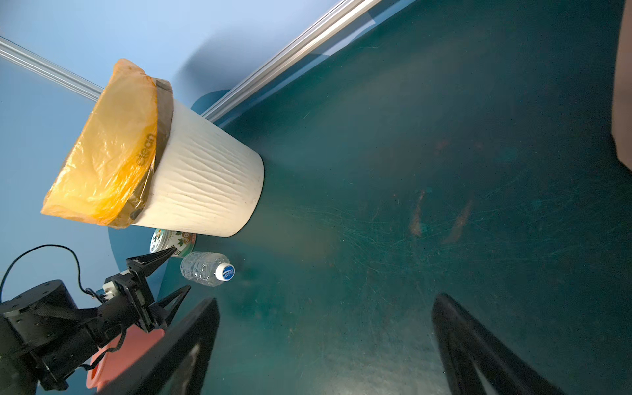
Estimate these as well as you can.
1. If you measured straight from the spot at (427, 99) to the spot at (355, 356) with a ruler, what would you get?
approx. 333 millimeters
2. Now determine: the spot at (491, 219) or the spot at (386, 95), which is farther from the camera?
the spot at (386, 95)
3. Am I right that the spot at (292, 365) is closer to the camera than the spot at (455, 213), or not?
no
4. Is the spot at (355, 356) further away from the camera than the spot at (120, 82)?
no
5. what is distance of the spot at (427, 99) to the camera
approx. 319 millimeters
